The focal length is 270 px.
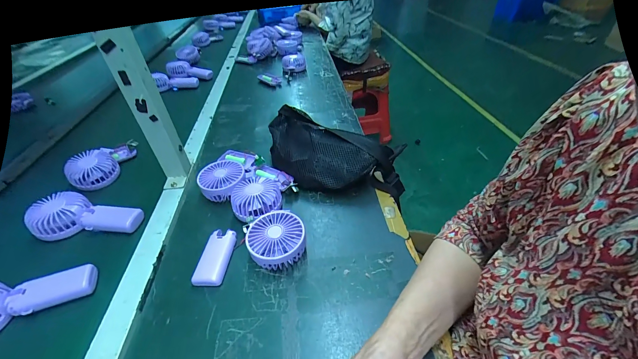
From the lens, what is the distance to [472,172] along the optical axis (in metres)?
1.795

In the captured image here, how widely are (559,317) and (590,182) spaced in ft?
0.319

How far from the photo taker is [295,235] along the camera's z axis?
406mm

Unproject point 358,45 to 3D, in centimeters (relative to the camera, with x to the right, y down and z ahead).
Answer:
(22.8, -77.6, 158.1)

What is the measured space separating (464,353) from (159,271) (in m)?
0.425

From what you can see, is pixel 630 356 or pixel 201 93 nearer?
pixel 630 356

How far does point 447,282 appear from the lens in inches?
12.14

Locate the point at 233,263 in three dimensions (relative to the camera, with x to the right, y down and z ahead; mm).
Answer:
(-131, 129, 421)

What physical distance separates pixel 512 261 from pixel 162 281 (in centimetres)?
44.5

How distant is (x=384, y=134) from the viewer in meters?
2.019

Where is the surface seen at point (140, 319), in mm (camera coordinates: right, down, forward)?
(-238, 186, 365)

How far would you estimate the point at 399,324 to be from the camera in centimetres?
26.7

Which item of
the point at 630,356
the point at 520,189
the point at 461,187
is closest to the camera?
the point at 630,356

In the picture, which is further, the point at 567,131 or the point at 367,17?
the point at 367,17

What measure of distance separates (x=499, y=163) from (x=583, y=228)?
1.953m

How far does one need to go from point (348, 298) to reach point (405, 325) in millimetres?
113

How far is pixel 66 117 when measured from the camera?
0.994 meters

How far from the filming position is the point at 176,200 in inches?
20.91

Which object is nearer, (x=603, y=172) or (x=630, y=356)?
(x=630, y=356)

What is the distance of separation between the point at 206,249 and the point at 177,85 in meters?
0.795

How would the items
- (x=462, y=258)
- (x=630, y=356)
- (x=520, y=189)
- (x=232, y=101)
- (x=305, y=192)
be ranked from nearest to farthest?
(x=630, y=356) → (x=520, y=189) → (x=462, y=258) → (x=305, y=192) → (x=232, y=101)

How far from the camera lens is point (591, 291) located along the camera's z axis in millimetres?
179

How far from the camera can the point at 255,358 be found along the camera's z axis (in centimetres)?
32.2
